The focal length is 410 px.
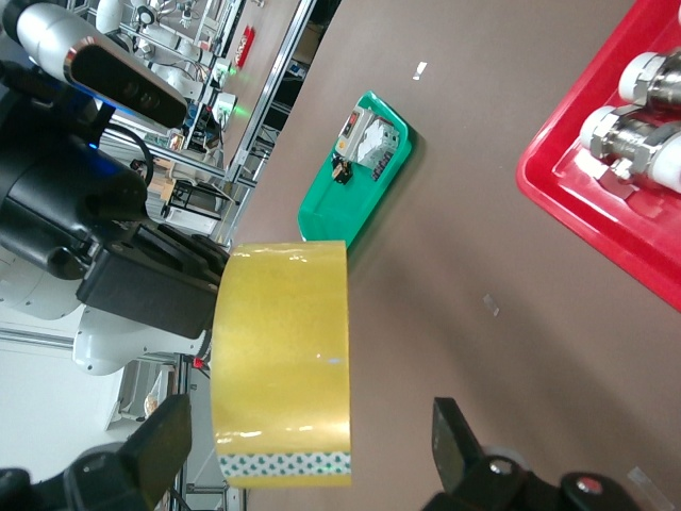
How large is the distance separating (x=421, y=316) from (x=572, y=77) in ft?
1.10

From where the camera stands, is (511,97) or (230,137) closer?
(511,97)

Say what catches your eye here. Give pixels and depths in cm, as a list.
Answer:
- tape (282, 361): 14.7 cm

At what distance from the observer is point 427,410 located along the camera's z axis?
1.649 ft

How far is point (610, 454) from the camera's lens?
1.062 ft

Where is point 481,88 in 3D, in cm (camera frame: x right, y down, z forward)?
(19.6, -23.9, 58.2)

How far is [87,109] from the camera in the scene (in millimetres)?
239

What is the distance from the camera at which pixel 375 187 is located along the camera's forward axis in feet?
2.32

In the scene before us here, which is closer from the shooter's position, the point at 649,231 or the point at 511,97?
the point at 649,231

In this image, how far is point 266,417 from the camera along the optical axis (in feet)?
0.48

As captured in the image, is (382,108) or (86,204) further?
(382,108)

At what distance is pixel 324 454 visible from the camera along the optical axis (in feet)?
0.48

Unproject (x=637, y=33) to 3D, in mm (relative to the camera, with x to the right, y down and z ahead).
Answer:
(273, -207, 379)

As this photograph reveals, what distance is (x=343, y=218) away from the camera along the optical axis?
0.84 meters

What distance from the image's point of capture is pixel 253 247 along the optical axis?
0.597 ft

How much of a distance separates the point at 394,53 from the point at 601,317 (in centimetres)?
69.6

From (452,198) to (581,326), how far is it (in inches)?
10.04

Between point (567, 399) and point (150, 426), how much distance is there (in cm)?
35.9
